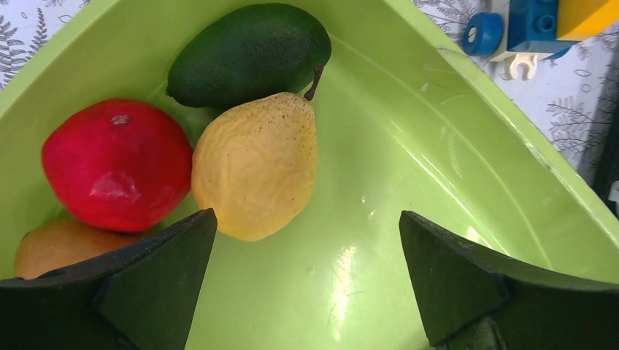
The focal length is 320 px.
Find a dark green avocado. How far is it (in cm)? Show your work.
Pixel: (248, 52)
Edge pixels: (172, 65), (330, 46)
Apparent size = √((330 − 172)² + (65 − 46)²) = 159 px
Real size ≈ 9.2 cm
Distance from the camera = focal length × real size / apparent size = 320 × 9.2 / 159 = 18.5 cm
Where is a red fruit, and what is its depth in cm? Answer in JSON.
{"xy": [117, 164], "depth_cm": 15.0}
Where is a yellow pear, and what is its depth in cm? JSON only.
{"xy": [257, 164], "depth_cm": 15.4}
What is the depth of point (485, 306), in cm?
7.7
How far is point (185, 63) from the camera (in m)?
0.177
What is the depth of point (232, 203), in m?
0.159
